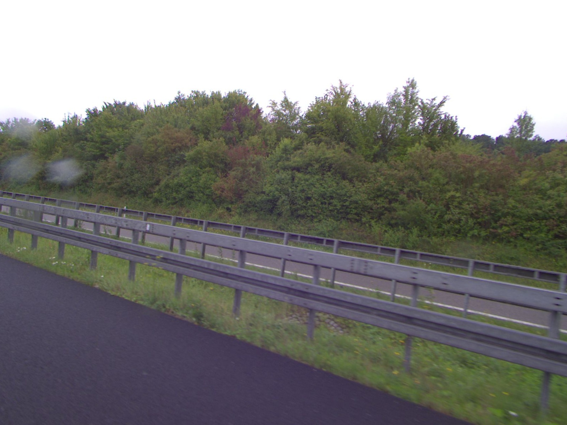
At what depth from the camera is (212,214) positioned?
27.4 m

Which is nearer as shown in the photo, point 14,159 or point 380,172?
point 380,172

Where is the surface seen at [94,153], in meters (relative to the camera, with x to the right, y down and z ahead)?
(-20.75, -6.27, 38.07)

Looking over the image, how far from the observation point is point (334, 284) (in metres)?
8.16

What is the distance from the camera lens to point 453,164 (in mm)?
20052

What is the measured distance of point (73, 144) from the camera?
44.4m

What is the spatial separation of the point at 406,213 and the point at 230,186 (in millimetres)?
13179

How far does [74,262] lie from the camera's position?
320 inches

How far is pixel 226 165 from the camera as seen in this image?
31961mm

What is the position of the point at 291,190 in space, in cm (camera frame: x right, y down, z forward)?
(52, -141, 2380)

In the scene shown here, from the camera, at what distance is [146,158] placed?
32.2m

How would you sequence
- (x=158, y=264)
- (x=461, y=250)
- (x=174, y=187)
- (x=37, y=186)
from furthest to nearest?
(x=37, y=186), (x=174, y=187), (x=461, y=250), (x=158, y=264)

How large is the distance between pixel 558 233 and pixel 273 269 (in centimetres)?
1558

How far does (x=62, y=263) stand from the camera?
296 inches

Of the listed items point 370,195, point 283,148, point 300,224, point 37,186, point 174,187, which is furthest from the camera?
point 37,186

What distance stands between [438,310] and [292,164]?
62.4 ft

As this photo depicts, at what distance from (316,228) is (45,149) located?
138 ft

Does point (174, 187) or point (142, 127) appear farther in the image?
point (142, 127)

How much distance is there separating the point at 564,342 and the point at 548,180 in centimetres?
1593

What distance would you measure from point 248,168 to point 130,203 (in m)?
12.8

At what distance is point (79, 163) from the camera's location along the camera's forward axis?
1484 inches

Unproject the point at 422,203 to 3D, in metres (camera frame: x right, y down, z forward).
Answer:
(7.46, -0.48, 18.96)
